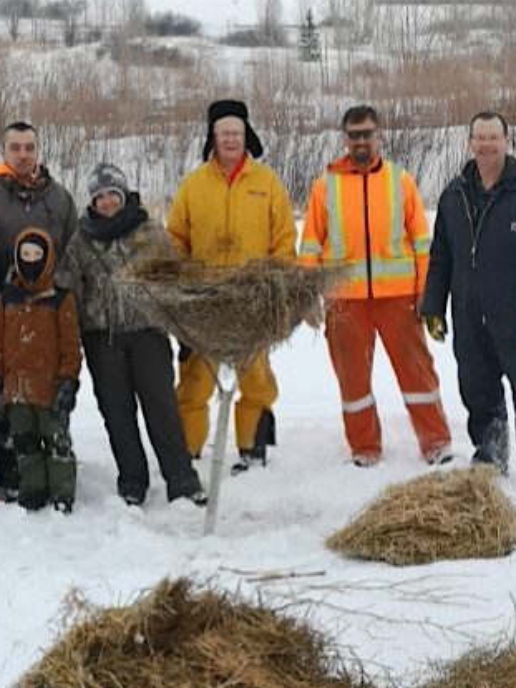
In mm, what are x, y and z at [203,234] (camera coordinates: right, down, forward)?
(-293, -583, 7554)

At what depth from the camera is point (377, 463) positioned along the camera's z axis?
791 centimetres

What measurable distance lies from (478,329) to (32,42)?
2767 centimetres

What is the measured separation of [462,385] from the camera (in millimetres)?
7702

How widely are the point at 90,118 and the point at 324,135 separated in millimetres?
3904

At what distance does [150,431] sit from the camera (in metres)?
7.30

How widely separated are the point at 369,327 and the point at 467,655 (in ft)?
13.2

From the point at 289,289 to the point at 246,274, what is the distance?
0.20 metres

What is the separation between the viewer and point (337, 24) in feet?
118

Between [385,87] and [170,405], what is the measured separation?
66.9ft

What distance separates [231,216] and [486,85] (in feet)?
65.3

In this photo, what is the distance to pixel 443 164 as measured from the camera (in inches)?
944

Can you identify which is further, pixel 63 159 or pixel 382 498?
pixel 63 159

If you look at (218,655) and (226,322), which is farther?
(226,322)

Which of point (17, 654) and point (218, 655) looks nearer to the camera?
point (218, 655)

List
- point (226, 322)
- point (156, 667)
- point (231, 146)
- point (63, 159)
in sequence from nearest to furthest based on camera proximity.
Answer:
point (156, 667) < point (226, 322) < point (231, 146) < point (63, 159)

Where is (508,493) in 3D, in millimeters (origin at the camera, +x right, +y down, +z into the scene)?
(1253, 747, 7063)

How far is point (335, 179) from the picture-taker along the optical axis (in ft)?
25.8

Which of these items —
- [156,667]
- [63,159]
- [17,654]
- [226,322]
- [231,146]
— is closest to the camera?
[156,667]

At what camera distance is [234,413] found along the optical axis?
7.88 meters

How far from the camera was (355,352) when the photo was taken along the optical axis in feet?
25.9

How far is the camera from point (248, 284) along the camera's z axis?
6.31 m

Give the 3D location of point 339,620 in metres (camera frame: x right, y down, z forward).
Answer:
(0.30, 1.02, 5.16)
